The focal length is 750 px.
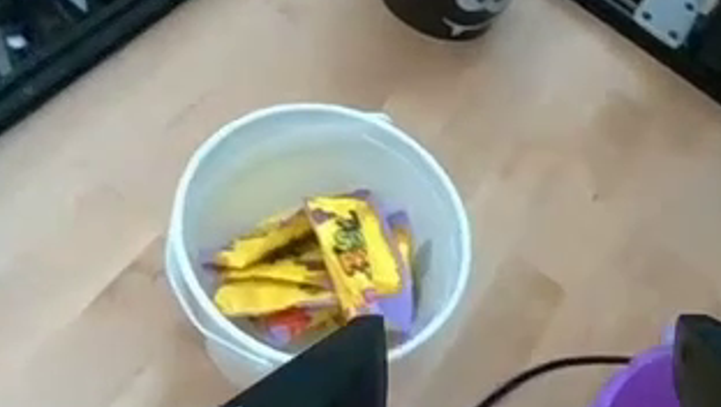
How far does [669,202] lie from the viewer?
59.8 cm

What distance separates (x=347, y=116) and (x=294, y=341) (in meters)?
0.127

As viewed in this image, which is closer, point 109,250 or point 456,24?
point 109,250

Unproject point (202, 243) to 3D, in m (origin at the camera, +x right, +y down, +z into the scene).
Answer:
(-0.081, 0.021, 0.405)

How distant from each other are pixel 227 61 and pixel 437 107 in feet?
0.526

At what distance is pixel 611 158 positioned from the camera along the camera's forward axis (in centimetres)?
60.7

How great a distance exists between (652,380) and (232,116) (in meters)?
0.328

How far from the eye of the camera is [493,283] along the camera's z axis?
51.7 cm

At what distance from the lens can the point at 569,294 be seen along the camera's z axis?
0.527 meters

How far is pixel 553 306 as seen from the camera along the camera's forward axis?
519 millimetres

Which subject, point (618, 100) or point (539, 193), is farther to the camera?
point (618, 100)

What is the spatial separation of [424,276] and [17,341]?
223 millimetres

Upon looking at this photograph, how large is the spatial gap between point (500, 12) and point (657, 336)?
11.47 inches

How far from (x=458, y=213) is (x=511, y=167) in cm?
19.5

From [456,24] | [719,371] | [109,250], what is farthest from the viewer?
[456,24]

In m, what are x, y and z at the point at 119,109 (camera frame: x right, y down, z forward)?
(-0.156, -0.061, 0.519)

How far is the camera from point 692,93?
0.677 metres

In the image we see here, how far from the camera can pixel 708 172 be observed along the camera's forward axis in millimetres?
628

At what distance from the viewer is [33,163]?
485mm

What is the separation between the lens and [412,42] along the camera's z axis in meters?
0.619

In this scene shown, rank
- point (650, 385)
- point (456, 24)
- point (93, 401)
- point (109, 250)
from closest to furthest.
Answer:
point (650, 385), point (93, 401), point (109, 250), point (456, 24)

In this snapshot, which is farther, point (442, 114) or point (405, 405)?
point (442, 114)

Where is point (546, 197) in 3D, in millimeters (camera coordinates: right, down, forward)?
(145, -5, 568)
